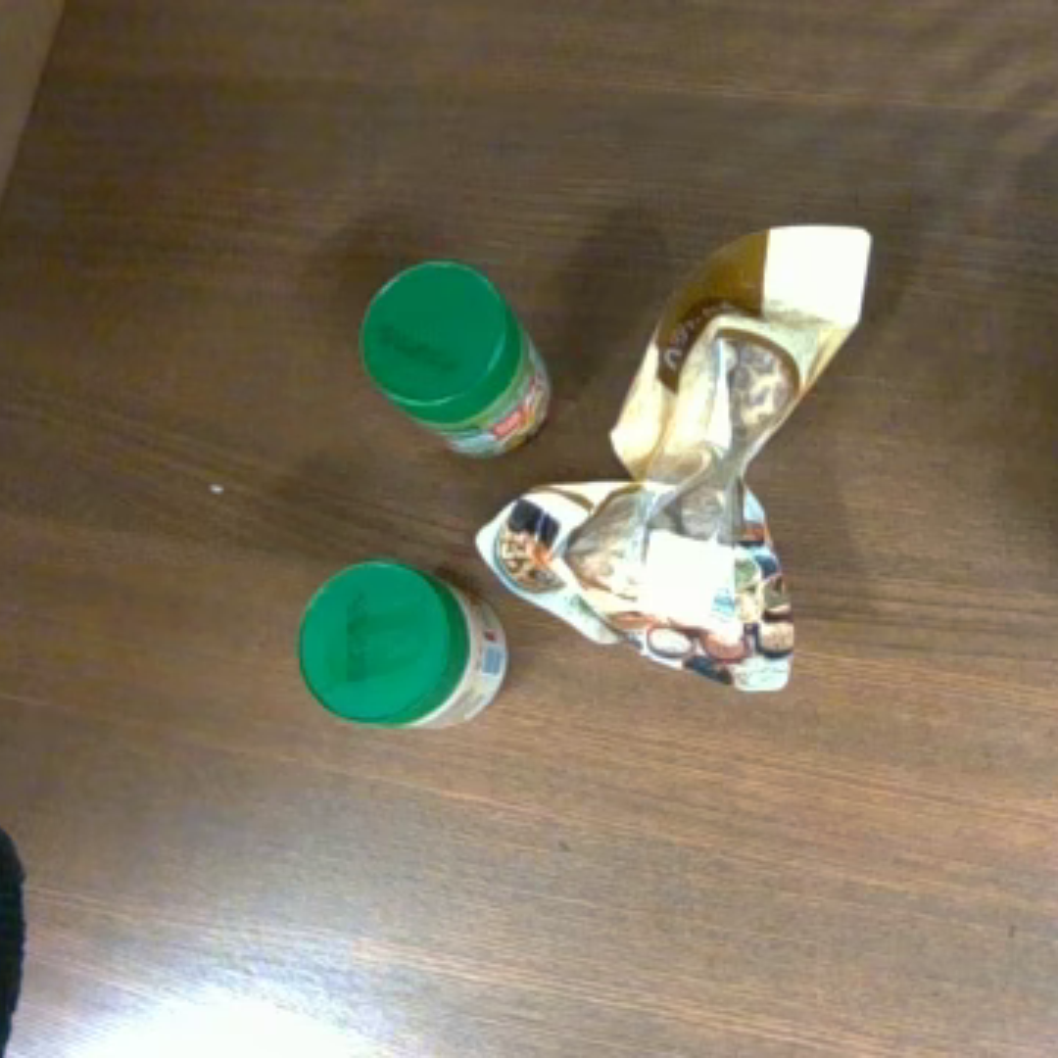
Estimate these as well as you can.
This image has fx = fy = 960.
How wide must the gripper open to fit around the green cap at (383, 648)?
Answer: 2.7 inches
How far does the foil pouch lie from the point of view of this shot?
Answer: 15.8 inches
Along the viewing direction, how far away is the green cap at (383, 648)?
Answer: 14.9 inches
